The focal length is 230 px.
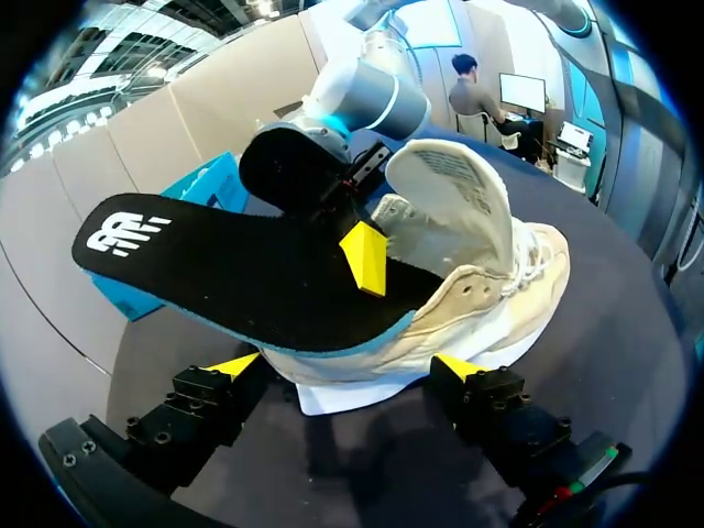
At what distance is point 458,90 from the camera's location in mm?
1343

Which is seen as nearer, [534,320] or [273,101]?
[534,320]

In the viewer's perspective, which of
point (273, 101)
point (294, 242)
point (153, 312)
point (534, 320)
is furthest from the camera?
point (273, 101)

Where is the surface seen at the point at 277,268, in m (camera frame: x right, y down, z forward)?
(-0.030, 0.000, 0.093)

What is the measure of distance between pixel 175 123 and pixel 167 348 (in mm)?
2624

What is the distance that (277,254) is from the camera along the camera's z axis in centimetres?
9.8

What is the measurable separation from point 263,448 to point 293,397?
0.06 meters

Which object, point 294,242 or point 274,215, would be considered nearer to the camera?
point 294,242

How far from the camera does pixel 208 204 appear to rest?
0.33 meters

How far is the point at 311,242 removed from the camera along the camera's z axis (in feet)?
0.39

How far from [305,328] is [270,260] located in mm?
32

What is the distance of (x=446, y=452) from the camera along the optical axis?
118 mm

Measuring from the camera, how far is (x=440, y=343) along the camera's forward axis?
11.5cm

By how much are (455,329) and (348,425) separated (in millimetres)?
115

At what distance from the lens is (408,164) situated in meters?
0.11

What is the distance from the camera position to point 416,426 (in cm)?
14.0

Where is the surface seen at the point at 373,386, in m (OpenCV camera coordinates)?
(0.017, 0.085, 0.153)

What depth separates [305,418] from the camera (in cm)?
16.4

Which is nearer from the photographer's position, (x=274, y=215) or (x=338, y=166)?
(x=338, y=166)

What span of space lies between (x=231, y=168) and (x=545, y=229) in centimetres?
61.3

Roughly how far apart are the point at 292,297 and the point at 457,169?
0.09m

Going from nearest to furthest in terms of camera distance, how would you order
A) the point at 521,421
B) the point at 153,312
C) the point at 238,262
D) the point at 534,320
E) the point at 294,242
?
the point at 521,421, the point at 238,262, the point at 294,242, the point at 534,320, the point at 153,312

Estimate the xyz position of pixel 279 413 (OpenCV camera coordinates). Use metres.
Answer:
(-0.061, 0.126, 0.170)
